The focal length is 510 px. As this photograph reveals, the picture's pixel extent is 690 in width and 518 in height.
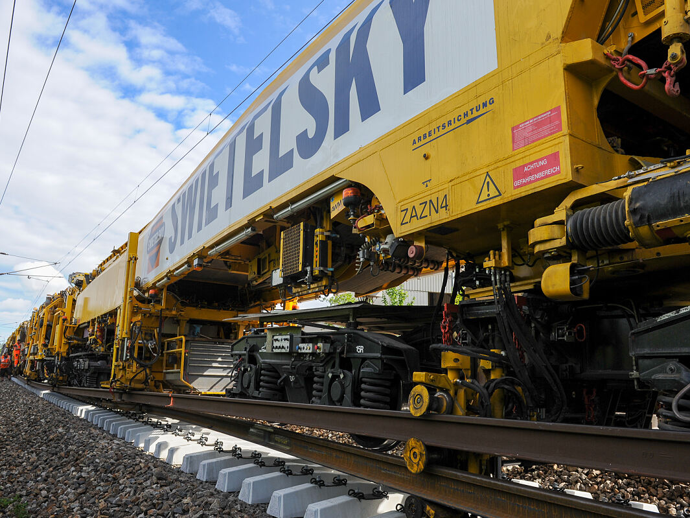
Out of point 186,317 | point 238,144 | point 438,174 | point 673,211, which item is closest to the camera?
point 673,211

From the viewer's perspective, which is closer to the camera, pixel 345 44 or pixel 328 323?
pixel 345 44

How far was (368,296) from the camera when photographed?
7756 millimetres

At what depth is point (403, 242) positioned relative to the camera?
4218mm

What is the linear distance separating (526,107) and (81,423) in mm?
10733

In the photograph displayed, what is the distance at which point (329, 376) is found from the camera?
484cm

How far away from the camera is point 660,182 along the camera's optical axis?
2.41m

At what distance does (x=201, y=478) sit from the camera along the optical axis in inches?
202

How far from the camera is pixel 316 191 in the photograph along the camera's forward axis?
5354mm

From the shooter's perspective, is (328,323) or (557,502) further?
(328,323)

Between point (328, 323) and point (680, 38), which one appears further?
point (328, 323)

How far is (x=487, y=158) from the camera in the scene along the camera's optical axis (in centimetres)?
333

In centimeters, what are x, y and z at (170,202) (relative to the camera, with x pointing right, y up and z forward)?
(-376, 122, 1097)

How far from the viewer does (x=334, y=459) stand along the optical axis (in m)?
4.23

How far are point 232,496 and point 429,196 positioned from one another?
10.2 ft

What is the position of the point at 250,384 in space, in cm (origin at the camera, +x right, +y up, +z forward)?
(-116, -155, 626)

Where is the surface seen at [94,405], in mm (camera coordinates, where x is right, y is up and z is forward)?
(-6422, -3748, 13002)

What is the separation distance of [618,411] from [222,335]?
9.93 metres

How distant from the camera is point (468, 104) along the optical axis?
355cm

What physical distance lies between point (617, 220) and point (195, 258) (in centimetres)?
724

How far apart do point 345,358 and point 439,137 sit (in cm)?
224

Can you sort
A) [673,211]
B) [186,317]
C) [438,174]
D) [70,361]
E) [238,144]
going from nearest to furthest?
[673,211], [438,174], [238,144], [186,317], [70,361]

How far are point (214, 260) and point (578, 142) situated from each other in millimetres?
7750
